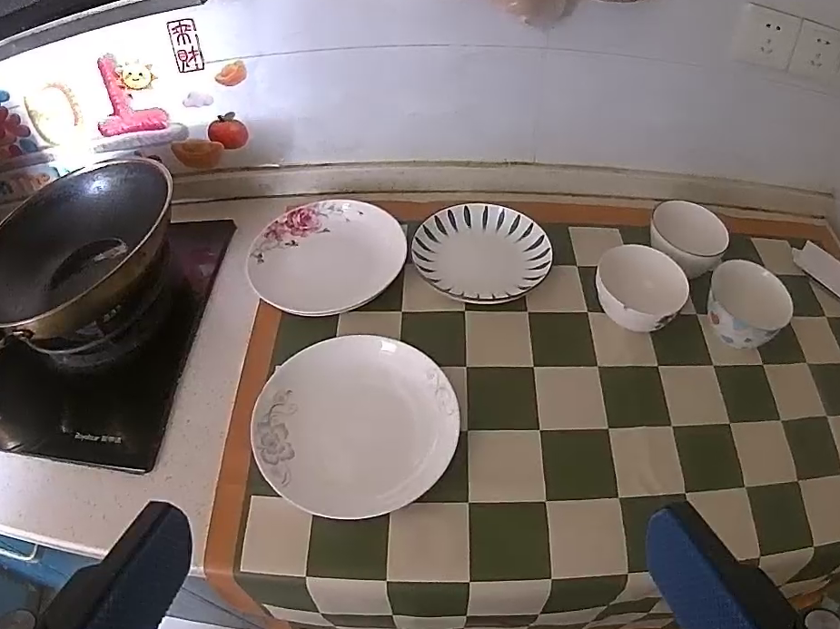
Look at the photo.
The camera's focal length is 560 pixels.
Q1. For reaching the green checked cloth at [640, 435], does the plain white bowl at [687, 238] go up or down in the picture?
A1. down

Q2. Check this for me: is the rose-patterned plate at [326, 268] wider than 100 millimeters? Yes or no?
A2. Yes.

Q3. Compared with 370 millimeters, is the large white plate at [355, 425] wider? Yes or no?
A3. No.

